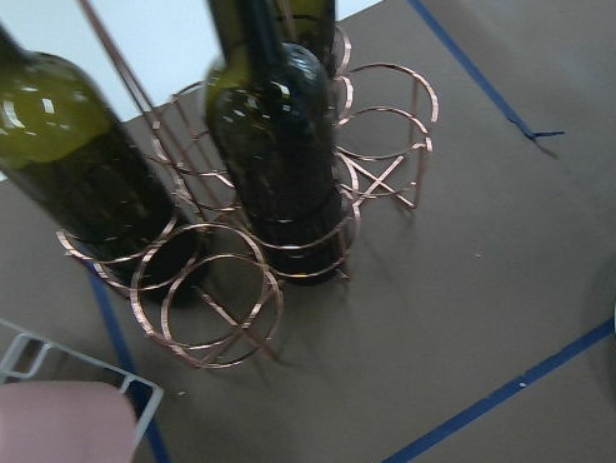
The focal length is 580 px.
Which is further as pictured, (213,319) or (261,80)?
(213,319)

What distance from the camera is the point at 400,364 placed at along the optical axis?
1.490 feet

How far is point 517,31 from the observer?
573 millimetres

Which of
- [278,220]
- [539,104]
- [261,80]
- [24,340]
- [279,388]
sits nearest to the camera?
[261,80]

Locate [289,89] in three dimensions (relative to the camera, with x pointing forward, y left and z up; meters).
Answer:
(0.292, 0.009, 0.071)

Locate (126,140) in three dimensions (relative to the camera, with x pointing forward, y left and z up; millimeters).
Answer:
(366, 112, 56)

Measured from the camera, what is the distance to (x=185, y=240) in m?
0.459

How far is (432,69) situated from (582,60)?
0.146m

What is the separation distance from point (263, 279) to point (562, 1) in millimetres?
418

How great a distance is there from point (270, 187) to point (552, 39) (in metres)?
0.384

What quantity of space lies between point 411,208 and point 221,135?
24.0 cm

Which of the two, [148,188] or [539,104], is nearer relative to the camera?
[148,188]

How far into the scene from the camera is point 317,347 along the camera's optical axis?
0.467m

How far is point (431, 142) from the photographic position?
0.532 meters

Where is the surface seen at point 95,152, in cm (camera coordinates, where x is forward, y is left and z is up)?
(33.8, 12.1, 4.5)

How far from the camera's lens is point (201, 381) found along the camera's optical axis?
46.7 centimetres

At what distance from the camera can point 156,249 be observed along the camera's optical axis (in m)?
0.428

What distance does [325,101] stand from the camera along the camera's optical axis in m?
0.313

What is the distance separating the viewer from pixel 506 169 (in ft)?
1.681

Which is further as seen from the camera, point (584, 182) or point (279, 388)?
point (584, 182)

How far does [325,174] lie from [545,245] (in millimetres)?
232

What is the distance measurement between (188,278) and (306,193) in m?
0.185

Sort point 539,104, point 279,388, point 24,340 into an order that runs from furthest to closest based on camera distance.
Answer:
point 539,104
point 24,340
point 279,388
